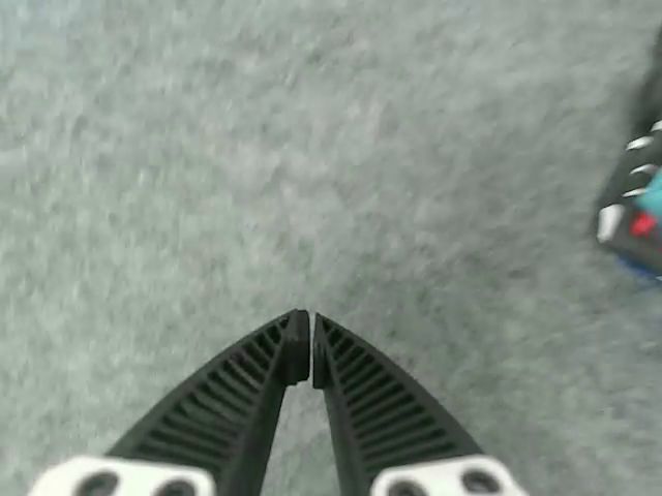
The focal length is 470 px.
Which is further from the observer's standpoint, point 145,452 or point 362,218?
point 362,218

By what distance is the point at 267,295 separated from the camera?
18.6 cm

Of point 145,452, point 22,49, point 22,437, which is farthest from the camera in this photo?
point 22,49

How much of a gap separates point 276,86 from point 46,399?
159 millimetres

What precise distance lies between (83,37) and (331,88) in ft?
0.395

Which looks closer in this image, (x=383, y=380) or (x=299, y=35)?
(x=383, y=380)

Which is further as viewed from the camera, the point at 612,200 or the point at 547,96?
the point at 547,96

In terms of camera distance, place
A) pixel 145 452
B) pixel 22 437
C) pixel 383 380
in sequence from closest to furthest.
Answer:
pixel 145 452, pixel 383 380, pixel 22 437

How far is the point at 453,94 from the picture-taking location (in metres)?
0.218

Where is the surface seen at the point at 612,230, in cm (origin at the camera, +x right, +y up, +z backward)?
(10.0, 0.6, -17.2)

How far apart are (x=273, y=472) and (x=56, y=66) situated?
20.2cm

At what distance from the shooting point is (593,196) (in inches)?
8.05

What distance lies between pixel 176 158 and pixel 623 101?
20.7 cm

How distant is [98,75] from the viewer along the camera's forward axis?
0.215 m

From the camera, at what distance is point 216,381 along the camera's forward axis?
101 mm

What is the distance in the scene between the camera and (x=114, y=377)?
0.175m

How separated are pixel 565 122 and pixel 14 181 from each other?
0.243 metres

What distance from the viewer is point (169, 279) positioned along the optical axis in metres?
0.187

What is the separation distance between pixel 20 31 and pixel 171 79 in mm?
79

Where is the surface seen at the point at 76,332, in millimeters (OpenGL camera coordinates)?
(-102, -32, -179)

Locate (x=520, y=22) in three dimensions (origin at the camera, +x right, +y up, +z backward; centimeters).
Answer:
(8.9, 11.3, -23.3)

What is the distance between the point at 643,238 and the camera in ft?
0.540

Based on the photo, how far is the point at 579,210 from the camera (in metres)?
0.202
